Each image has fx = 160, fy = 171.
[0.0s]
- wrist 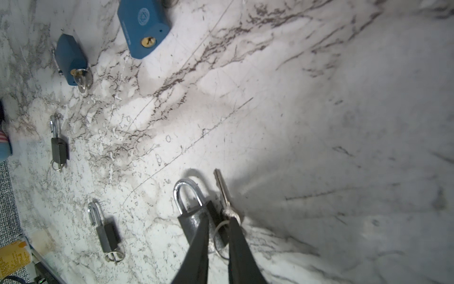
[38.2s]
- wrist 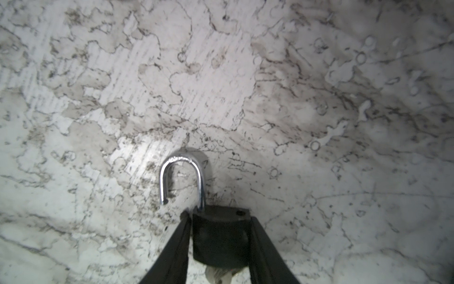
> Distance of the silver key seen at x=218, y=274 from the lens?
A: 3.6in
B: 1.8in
A
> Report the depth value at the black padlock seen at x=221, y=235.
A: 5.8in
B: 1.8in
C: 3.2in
C
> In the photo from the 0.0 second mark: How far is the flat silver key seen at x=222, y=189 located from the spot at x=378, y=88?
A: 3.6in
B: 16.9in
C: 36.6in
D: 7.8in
A
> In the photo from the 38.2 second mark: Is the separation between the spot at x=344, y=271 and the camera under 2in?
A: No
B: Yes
A
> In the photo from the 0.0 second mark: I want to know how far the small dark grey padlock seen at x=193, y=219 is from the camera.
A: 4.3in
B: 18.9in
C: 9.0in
A
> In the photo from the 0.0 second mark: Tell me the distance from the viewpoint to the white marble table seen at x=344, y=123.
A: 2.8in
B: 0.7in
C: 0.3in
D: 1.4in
A
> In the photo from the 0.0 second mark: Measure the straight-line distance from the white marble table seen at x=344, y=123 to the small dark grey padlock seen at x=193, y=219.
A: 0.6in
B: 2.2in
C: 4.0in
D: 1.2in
C
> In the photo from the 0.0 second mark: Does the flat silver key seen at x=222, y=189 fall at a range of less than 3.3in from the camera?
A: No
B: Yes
A
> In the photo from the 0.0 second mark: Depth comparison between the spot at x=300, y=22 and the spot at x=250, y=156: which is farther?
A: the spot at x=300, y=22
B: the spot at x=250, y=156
B
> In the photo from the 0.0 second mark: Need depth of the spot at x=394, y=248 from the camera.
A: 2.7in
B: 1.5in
A
